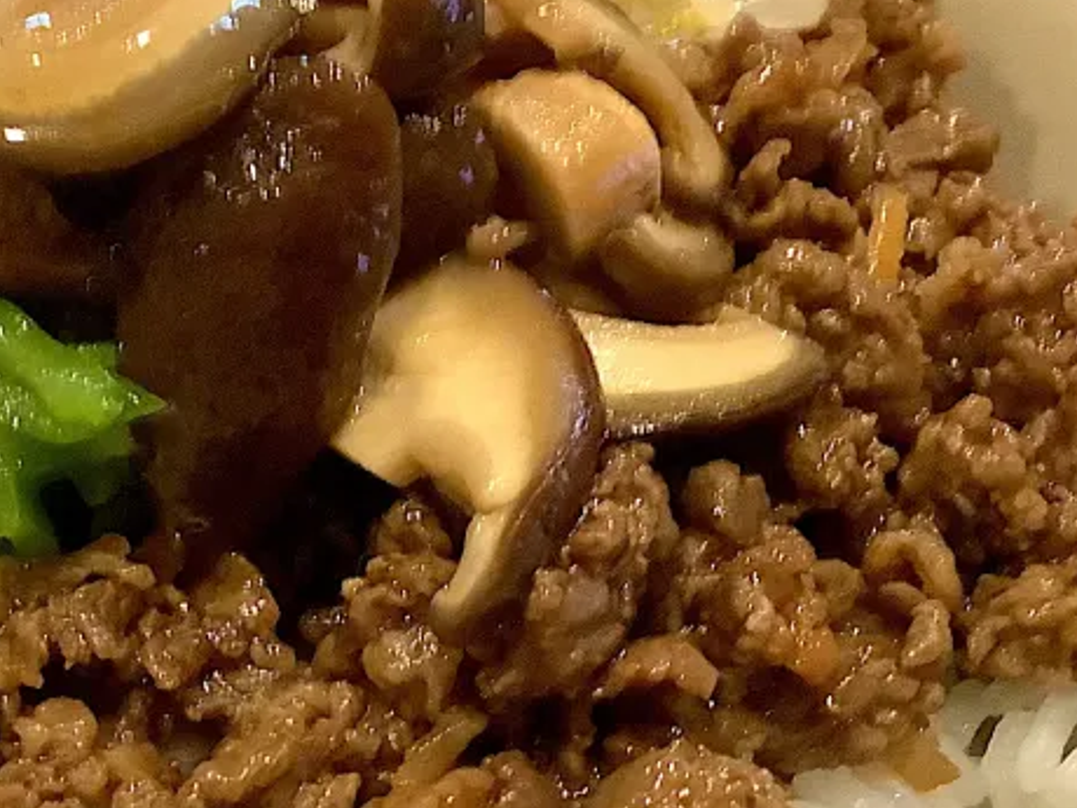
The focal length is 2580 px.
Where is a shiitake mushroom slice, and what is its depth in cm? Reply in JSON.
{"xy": [256, 293], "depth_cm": 17.6}
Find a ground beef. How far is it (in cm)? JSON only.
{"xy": [581, 706], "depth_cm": 18.1}
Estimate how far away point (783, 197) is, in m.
0.203
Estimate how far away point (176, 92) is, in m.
0.173
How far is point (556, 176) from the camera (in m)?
0.189
